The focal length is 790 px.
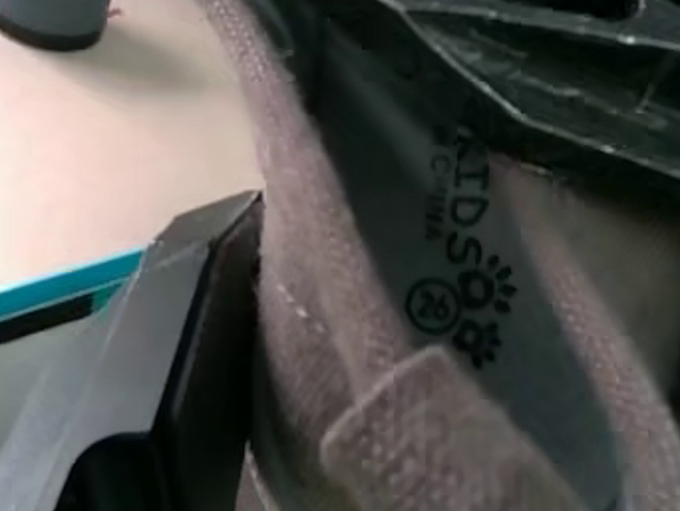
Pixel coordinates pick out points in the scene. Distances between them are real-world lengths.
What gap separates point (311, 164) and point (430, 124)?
13mm

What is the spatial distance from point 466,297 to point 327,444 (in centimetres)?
1.9

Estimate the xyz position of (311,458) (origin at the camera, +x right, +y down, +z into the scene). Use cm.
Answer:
(-0.2, 1.8, 7.2)

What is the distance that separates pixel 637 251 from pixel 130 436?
4.5 centimetres

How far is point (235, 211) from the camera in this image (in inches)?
3.38

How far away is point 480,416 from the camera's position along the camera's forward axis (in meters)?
0.06

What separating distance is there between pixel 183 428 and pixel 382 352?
0.02 meters

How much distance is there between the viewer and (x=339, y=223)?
6.4 cm

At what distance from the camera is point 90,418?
63 mm

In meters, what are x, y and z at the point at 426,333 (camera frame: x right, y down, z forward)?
(0.008, 0.007, 0.073)

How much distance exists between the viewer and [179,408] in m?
0.06

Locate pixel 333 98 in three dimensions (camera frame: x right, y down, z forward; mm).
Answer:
(-1, -15, 72)

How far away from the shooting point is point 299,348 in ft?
0.23

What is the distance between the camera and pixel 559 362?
0.07 meters

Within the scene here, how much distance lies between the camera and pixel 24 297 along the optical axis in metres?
0.18

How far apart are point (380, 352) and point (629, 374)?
2.1 centimetres

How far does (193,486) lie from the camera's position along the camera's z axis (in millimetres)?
67
